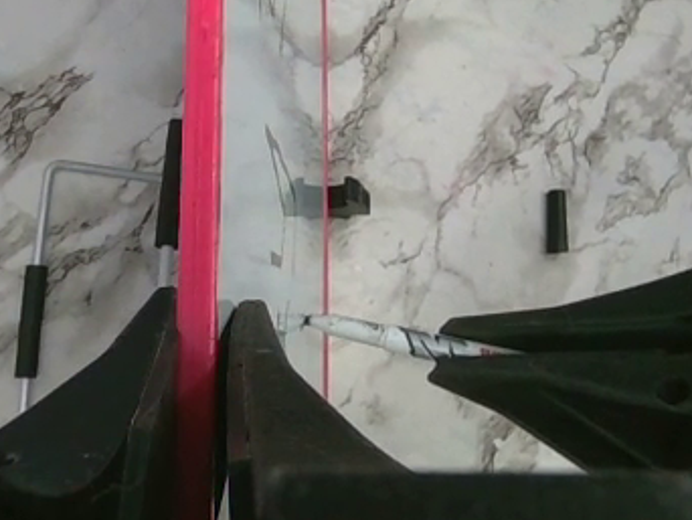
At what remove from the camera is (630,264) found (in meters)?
0.556

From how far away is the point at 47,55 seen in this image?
376mm

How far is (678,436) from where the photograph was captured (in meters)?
0.258

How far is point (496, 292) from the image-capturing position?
496mm

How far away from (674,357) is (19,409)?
26.8 centimetres

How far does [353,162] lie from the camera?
0.459 m

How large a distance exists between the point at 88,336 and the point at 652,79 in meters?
0.442

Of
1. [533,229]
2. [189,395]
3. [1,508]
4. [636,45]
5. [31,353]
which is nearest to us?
[1,508]

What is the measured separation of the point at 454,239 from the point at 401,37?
128mm

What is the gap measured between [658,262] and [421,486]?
0.572 meters

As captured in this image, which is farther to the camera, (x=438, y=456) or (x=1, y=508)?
(x=438, y=456)

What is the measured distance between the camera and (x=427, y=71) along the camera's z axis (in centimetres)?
49.5

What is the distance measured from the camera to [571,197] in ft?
1.765

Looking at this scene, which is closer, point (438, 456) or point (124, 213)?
point (124, 213)

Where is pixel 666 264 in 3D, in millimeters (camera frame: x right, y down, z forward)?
(216, 2, 573)

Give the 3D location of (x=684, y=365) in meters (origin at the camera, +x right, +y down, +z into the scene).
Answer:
(0.096, 0.030, 0.243)

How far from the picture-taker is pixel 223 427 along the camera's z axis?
116mm
